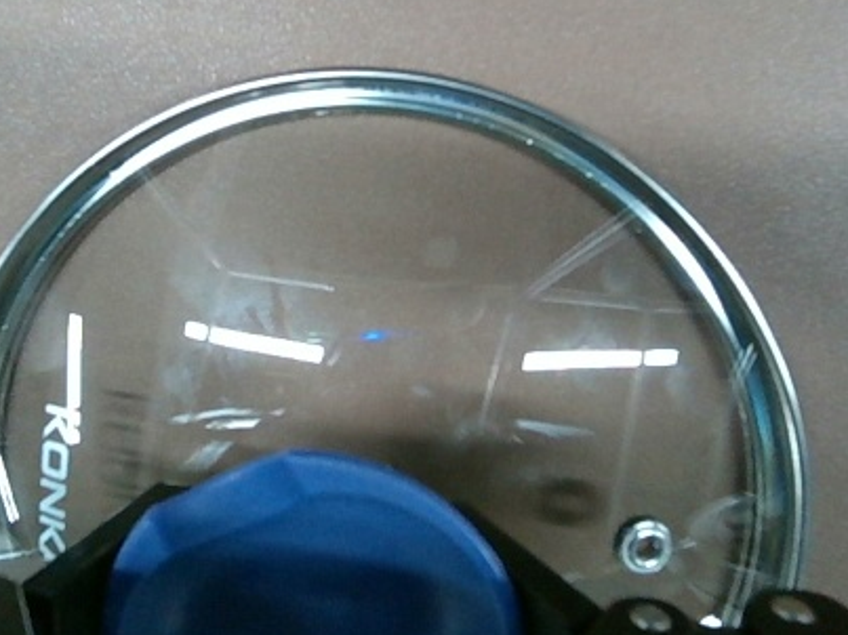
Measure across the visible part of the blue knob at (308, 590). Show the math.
Real span ~ 5.8 cm
Opposite edges: (110, 590), (514, 590)
Apparent span = 514 - 110 = 404 px
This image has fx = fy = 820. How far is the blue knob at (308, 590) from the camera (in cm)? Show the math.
Depth = focal length * real span / apparent span = 820 * 5.8 / 404 = 11.8 cm
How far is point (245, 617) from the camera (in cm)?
12.0
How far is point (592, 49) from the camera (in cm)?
15.4
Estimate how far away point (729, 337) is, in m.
0.157
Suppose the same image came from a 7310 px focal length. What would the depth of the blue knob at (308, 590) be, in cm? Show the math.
Depth = focal length * real span / apparent span = 7310 * 5.8 / 404 = 104.9 cm
